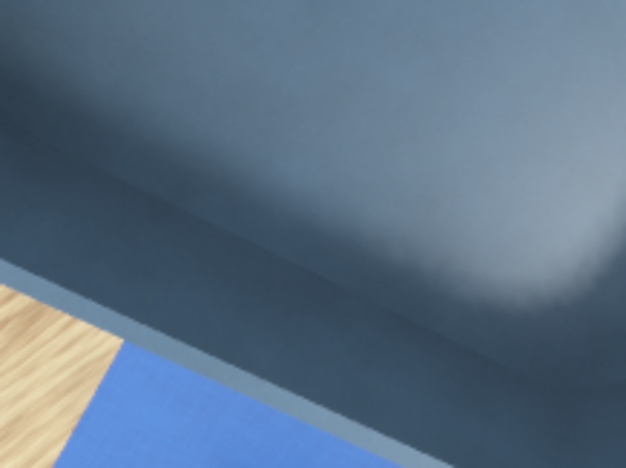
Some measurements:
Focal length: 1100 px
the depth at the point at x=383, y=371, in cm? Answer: 35.3 centimetres.
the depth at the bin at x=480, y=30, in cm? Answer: 35.2 centimetres.
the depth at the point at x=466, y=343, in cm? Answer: 39.7 centimetres.
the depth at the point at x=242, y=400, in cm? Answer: 41.8 centimetres.
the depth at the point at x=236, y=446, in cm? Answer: 42.6 centimetres.
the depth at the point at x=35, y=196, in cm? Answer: 34.7 centimetres.
